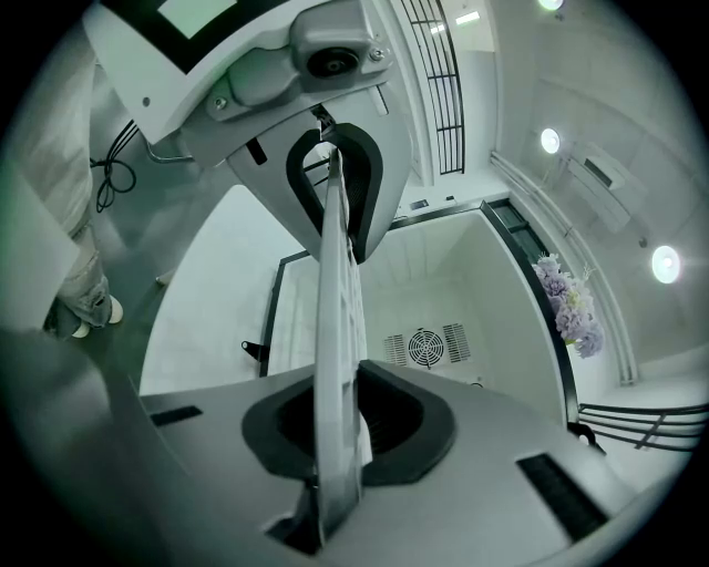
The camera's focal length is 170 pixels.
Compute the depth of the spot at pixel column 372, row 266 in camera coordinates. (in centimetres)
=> 35.8 cm, roughly.
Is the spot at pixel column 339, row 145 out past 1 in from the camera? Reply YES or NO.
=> YES
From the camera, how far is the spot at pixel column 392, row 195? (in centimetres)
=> 9.5 cm.
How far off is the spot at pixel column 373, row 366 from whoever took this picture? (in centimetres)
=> Its depth is about 9.7 cm.
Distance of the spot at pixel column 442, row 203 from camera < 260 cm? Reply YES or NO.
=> NO
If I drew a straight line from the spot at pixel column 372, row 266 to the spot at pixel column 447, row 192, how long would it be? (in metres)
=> Approximately 4.789 m.
